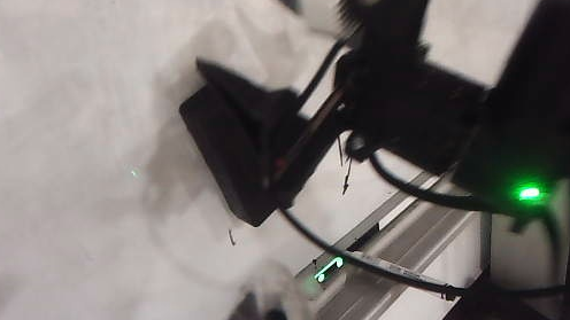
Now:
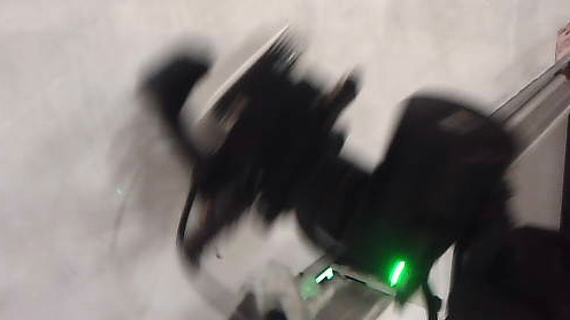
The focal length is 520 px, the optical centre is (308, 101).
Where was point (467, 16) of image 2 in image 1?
[486, 2]
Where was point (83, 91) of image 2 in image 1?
[99, 74]
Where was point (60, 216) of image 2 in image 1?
[75, 201]
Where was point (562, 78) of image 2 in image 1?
out of view
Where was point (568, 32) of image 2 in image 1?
out of view
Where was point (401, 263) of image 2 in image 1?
moved
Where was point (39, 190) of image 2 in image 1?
[55, 176]
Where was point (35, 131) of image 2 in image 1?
[50, 115]
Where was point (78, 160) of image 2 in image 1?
[94, 145]
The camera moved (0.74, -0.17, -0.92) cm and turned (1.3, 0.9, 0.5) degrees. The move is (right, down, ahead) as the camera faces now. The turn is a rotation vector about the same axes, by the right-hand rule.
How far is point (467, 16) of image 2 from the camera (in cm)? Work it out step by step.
Match in image 1: (486, 2)
Lens distortion: small
With the camera's turn undone = (486, 2) rotated by (-1.3, -0.9, -0.5) degrees = (475, 13)
Disparity in x = 475 - 467 = 8 px, too small to triangulate
Depth ≈ 63.6 cm
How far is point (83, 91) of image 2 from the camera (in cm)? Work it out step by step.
Match in image 1: (99, 74)
Lens distortion: small
With the camera's turn undone = (99, 74) rotated by (-1.3, -0.9, -0.5) degrees = (89, 88)
Disparity in x = 89 - 83 = 6 px, too small to triangulate
Depth ≈ 32.2 cm
